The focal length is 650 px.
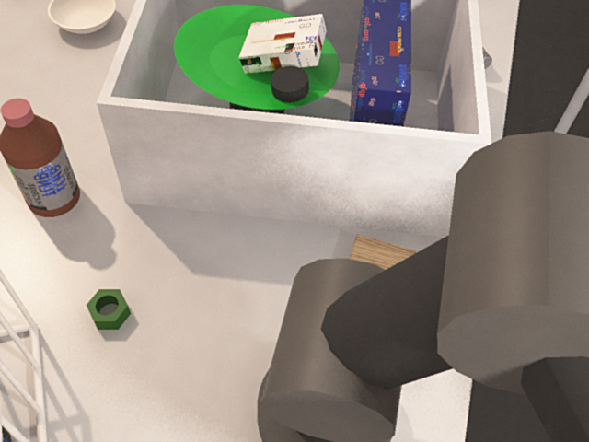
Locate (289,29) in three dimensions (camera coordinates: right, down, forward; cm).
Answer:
(-0.6, -22.7, 77.2)

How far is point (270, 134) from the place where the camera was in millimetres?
669

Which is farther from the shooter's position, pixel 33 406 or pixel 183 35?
pixel 183 35

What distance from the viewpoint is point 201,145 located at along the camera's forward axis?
2.274 feet

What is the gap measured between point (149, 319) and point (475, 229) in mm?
452

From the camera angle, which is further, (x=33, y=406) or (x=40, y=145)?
(x=40, y=145)

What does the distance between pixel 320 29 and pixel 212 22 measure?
5.67 inches

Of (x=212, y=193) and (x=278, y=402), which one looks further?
(x=212, y=193)

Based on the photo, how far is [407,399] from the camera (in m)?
0.670

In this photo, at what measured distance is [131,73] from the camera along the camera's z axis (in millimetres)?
725

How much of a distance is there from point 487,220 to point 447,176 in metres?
0.357

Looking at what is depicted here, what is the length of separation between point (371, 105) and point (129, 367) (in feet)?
1.253

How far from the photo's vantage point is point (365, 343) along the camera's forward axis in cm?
43.9

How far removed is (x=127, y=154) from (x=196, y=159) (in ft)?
0.254

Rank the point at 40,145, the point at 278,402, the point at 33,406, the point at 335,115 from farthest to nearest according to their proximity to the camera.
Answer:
the point at 335,115, the point at 40,145, the point at 33,406, the point at 278,402

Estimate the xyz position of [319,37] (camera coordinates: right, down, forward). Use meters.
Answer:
(0.030, -0.216, 0.763)

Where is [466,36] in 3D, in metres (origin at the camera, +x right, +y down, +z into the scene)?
(0.204, -0.219, 0.770)

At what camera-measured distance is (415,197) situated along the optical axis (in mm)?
730

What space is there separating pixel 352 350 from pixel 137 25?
1.544 feet

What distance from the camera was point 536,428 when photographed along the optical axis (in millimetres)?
1425

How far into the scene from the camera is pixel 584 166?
34.7cm

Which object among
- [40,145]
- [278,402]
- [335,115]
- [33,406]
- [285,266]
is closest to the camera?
[278,402]

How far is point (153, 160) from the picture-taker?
0.723 metres
